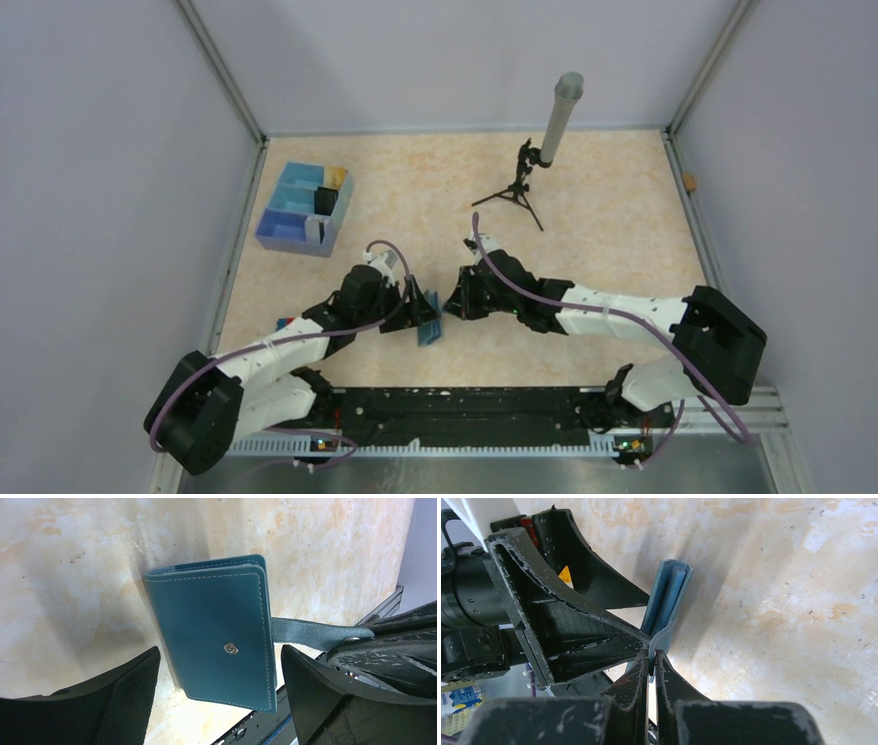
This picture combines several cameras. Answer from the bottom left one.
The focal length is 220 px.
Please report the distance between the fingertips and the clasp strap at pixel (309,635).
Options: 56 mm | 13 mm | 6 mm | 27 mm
56 mm
